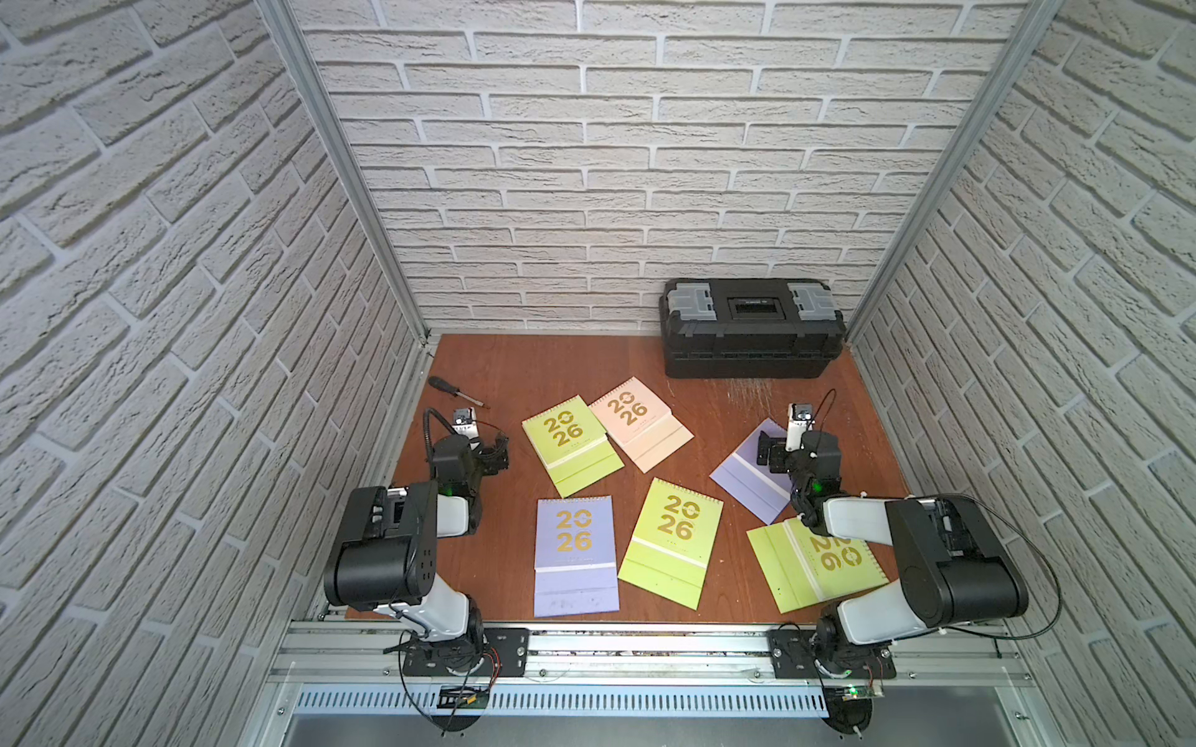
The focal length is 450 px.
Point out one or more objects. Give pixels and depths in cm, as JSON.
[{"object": "black handled screwdriver", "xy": [439, 384], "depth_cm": 110.9}, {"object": "black plastic toolbox", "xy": [711, 327], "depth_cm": 101.4}]
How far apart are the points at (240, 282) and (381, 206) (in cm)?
41.5
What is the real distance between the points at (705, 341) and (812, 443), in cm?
36.0
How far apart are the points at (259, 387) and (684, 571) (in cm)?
77.7
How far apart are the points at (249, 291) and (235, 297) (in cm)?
2.7
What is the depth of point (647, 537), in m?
0.87
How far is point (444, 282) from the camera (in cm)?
115.5
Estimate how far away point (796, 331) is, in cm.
101.1
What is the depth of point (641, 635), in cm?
78.5
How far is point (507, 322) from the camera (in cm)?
125.4
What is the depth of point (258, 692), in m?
0.71
